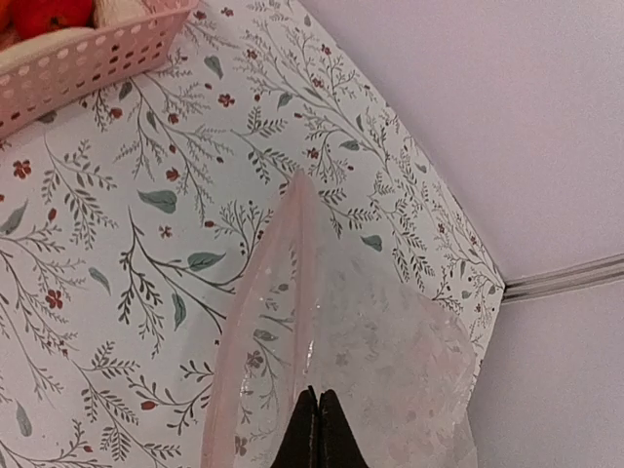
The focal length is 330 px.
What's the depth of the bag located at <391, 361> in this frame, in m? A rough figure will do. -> approx. 0.34 meters
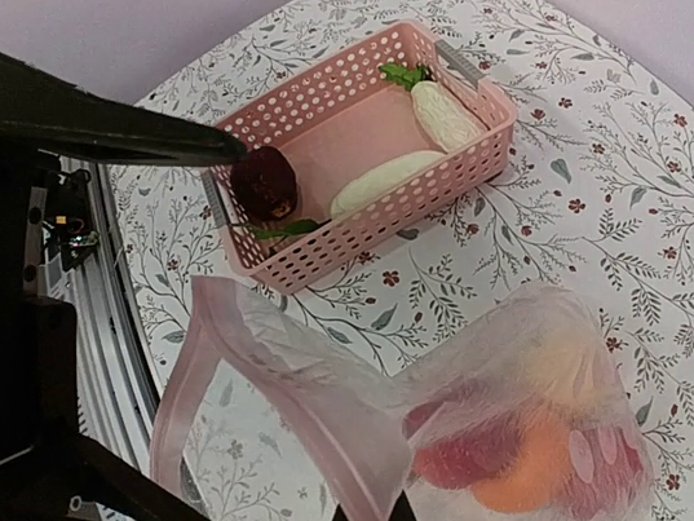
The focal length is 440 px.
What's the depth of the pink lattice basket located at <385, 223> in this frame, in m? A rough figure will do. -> approx. 0.41 meters
